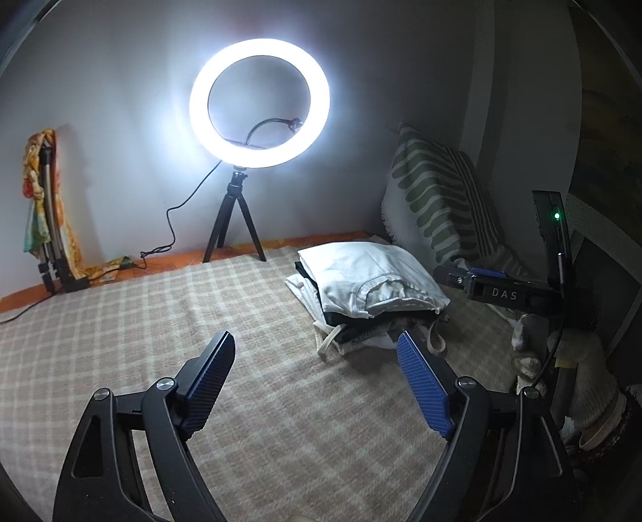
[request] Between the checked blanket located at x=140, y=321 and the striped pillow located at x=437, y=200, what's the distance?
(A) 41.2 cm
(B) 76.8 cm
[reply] (B)
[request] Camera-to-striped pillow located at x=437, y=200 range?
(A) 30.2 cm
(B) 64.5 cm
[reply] (B)
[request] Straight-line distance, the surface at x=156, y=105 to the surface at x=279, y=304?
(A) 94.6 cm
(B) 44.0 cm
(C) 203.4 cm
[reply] (B)
